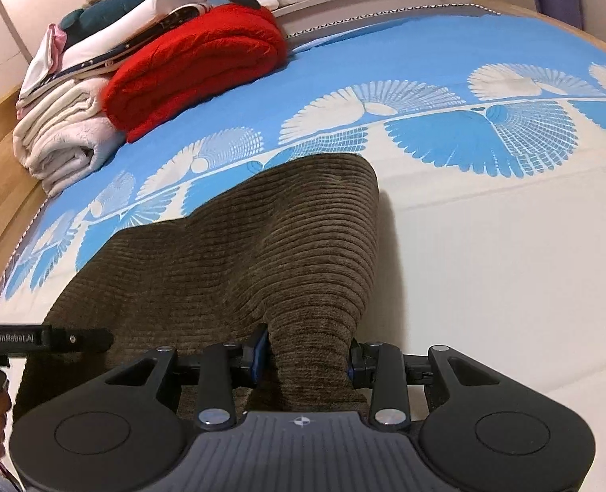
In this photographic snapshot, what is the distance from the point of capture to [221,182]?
1.318 feet

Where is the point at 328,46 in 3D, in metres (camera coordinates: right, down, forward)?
(0.073, -0.590, 0.740)

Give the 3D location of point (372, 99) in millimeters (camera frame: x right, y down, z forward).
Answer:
(106, -227, 415)

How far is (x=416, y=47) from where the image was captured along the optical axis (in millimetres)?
534

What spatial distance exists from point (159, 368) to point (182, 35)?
2.810 feet

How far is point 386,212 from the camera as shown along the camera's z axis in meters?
0.255

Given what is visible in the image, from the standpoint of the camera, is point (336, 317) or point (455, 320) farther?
point (455, 320)

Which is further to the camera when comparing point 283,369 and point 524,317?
point 524,317

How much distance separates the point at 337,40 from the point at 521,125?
0.702m

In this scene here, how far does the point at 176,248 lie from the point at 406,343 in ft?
0.589

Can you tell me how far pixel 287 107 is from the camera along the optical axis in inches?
19.80

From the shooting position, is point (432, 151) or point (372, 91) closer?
point (432, 151)

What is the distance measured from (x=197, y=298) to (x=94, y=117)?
0.997 m

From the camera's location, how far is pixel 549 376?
0.123 m

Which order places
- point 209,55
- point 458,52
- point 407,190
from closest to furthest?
point 407,190 → point 458,52 → point 209,55

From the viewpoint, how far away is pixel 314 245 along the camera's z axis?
14.5 centimetres

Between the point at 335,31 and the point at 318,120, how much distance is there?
70.9cm

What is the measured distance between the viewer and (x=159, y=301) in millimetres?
202

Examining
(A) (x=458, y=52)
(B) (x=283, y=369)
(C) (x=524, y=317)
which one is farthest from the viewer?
(A) (x=458, y=52)

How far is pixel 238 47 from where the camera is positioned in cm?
64.2

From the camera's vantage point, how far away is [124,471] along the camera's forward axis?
0.034 meters

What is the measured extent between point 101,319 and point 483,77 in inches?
23.63

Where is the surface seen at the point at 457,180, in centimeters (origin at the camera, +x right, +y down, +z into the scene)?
(14.4, -6.3, 24.9)
